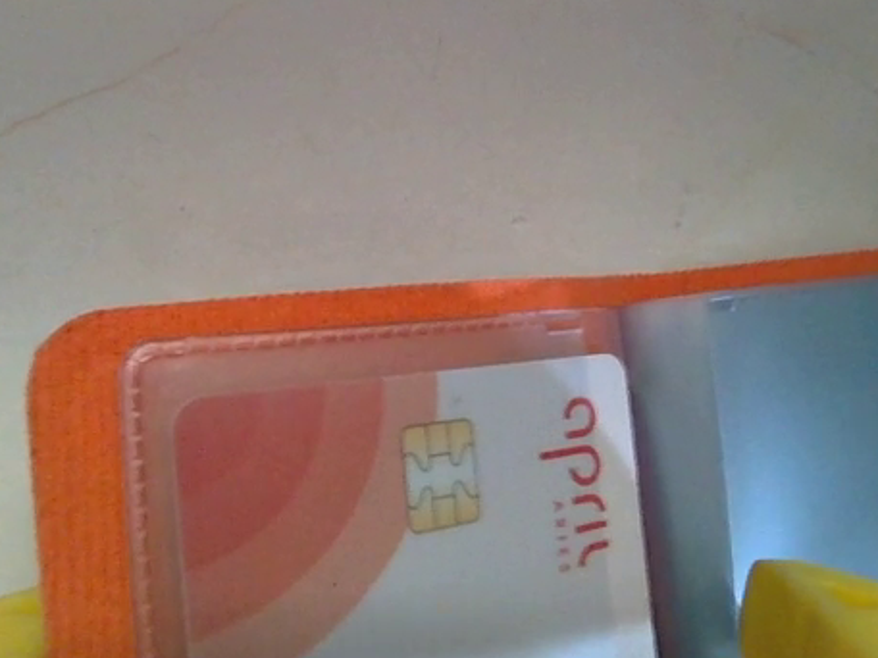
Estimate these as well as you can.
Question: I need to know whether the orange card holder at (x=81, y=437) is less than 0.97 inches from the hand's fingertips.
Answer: No

